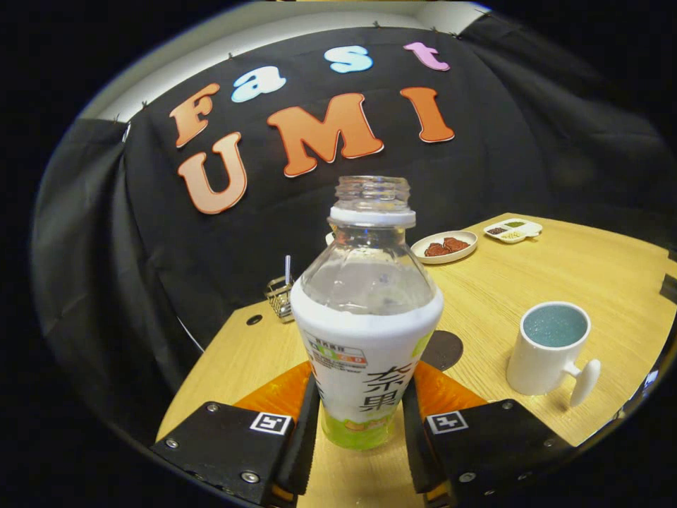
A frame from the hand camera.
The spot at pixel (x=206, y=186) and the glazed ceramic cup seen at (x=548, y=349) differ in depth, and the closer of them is the glazed ceramic cup seen at (x=548, y=349).
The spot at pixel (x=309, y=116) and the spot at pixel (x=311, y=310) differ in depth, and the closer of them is the spot at pixel (x=311, y=310).
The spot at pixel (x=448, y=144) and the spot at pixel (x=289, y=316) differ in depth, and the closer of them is the spot at pixel (x=289, y=316).
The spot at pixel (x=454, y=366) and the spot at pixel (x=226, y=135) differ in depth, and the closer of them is the spot at pixel (x=454, y=366).
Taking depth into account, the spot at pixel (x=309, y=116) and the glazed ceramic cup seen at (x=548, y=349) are 858 millimeters apart.
